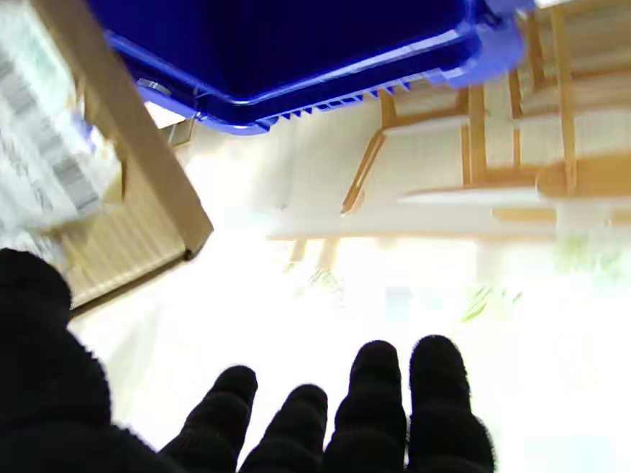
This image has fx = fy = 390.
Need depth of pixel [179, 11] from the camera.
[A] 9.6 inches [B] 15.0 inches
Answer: [A]
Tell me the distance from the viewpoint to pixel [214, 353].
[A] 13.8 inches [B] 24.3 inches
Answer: [B]
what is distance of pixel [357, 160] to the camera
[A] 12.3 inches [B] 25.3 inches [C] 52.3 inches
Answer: [B]
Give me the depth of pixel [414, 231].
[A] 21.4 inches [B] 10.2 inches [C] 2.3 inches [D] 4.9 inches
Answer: [A]
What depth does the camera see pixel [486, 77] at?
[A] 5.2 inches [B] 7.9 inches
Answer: [B]
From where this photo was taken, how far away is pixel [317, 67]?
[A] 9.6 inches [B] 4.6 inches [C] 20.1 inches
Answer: [A]
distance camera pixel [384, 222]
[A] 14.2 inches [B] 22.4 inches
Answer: [B]
